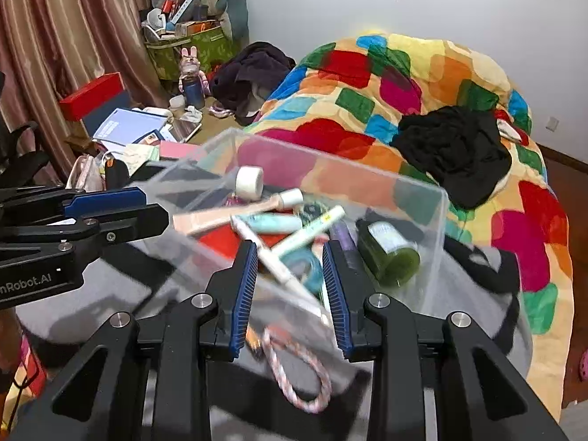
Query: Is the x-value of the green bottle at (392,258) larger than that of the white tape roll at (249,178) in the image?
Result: yes
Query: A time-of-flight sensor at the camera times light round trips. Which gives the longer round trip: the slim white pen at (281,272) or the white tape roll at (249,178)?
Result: the white tape roll
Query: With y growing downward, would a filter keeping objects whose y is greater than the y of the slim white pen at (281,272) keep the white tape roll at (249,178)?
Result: no
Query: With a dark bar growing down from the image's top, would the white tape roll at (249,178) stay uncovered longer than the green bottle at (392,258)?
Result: no
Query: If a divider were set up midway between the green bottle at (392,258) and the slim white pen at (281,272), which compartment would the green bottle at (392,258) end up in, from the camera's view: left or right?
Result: right
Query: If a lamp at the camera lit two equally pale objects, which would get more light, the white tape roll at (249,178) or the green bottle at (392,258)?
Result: the green bottle
